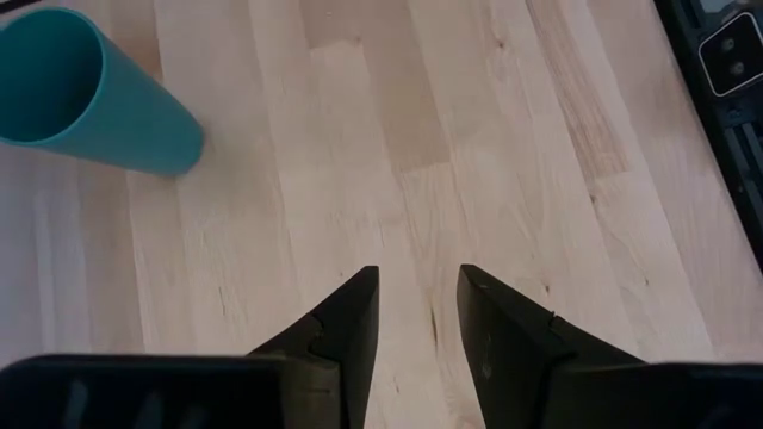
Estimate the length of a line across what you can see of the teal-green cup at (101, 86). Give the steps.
Actual size ≈ 7.2 cm
Edge pixels: (87, 157), (111, 42)
Size in the image = √((111 − 87)² + (157 − 42)²) = 117 px
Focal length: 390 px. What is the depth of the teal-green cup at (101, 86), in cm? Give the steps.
Distance from the camera = focal length × actual size / size in the image = 390 × 7.2 / 117 = 24.0 cm
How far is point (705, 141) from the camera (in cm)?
28.5
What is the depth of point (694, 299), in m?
0.269
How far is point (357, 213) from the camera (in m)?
0.310
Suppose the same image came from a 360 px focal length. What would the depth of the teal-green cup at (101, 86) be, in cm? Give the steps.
Distance from the camera = focal length × actual size / size in the image = 360 × 7.2 / 117 = 22.2 cm
